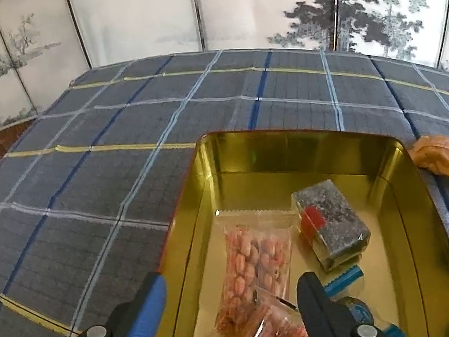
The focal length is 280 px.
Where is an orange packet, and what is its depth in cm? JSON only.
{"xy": [443, 159], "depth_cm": 22.0}
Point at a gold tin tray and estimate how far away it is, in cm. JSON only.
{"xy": [430, 216], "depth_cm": 15.8}
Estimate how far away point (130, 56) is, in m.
0.967
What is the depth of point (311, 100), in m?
0.347
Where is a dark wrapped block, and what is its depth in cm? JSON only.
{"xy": [333, 223], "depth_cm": 18.3}
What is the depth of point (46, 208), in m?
0.266
